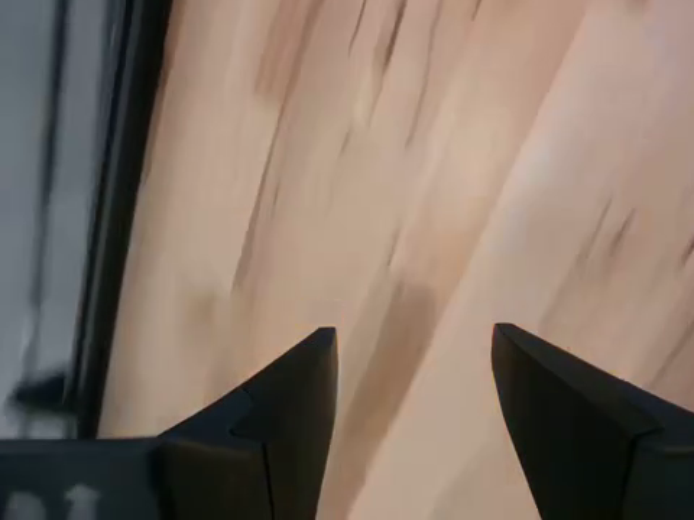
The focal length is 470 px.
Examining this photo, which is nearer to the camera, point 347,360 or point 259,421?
point 259,421

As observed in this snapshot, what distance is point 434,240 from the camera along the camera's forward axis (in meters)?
0.236

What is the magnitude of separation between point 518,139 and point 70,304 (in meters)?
0.331

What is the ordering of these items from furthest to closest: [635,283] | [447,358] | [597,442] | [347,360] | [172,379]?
[172,379]
[347,360]
[447,358]
[635,283]
[597,442]

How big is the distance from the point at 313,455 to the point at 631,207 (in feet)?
0.589

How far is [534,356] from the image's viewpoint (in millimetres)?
83

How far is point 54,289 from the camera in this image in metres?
0.360

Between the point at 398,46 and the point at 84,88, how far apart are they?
0.208 metres

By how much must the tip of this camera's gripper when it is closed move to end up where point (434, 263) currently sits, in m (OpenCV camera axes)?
(0.030, -0.018, 0.129)

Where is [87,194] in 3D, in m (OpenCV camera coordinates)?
(-0.175, -0.044, 0.323)

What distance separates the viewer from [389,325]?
0.840 ft

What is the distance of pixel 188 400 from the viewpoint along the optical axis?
1.119 ft

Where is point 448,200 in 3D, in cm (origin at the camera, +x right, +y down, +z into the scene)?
(5.0, -2.9, 22.9)

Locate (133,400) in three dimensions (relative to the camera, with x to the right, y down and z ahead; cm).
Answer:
(-16.6, 11.0, 37.0)

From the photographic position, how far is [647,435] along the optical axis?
56 millimetres

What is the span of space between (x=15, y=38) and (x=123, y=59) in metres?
0.106

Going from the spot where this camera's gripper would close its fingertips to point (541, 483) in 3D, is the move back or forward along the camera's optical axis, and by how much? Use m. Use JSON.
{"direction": "back", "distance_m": 0.028}

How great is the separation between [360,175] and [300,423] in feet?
0.624

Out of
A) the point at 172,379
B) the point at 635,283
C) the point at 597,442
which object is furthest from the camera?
the point at 172,379

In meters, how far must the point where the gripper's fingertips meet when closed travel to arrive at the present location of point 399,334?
0.148

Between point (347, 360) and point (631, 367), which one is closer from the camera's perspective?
point (631, 367)

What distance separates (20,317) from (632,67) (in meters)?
0.448

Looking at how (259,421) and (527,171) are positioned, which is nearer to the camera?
(259,421)

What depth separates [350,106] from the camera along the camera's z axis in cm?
24.4

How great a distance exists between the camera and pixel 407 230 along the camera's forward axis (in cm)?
24.2

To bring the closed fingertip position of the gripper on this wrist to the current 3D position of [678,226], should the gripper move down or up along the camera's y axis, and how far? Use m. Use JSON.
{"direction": "up", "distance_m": 0.034}

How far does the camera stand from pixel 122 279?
349 mm
